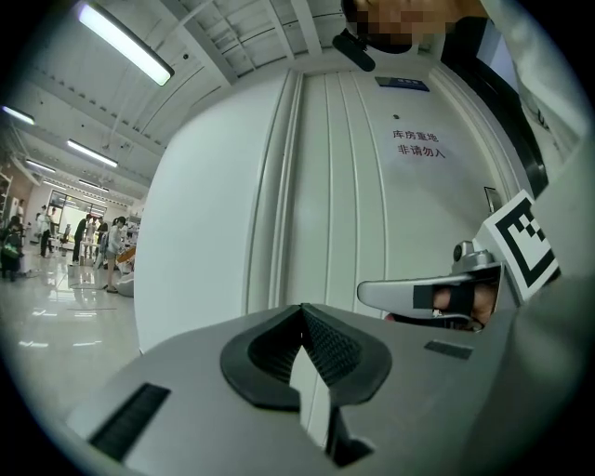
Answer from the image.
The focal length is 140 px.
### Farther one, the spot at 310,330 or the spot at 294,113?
spot at 294,113

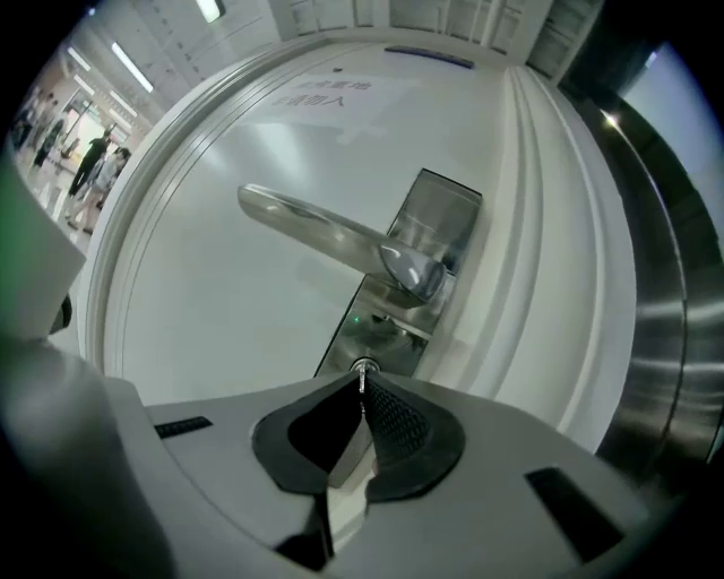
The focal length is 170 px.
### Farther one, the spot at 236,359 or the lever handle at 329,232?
spot at 236,359

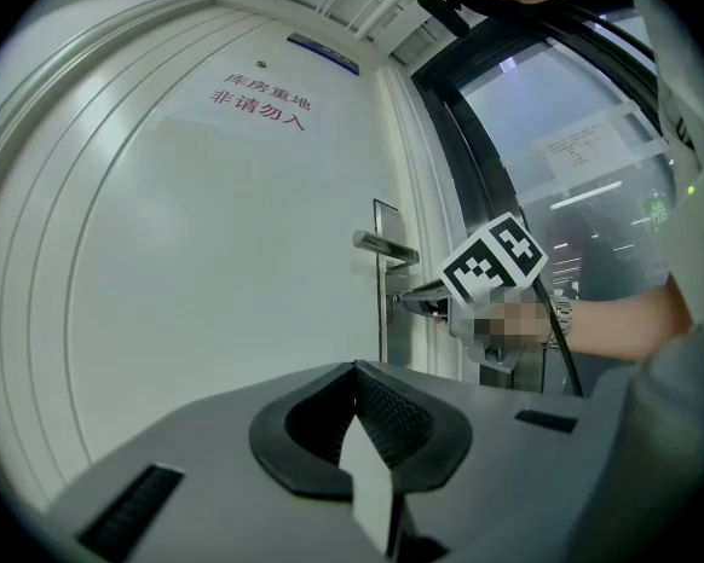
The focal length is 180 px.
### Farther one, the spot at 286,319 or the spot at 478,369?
spot at 478,369

